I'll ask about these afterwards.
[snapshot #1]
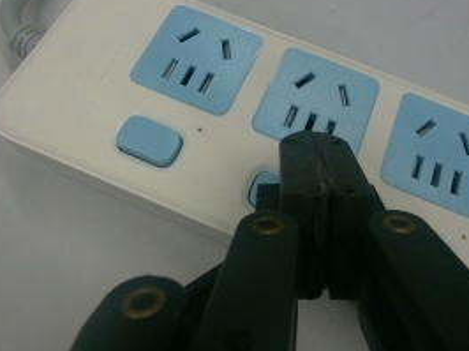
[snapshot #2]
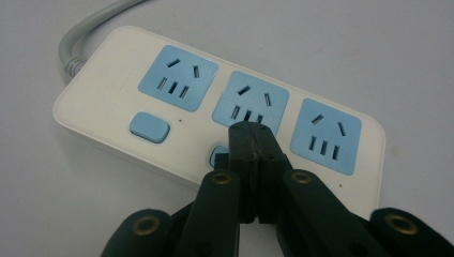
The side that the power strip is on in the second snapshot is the left.
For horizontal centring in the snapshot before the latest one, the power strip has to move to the right.
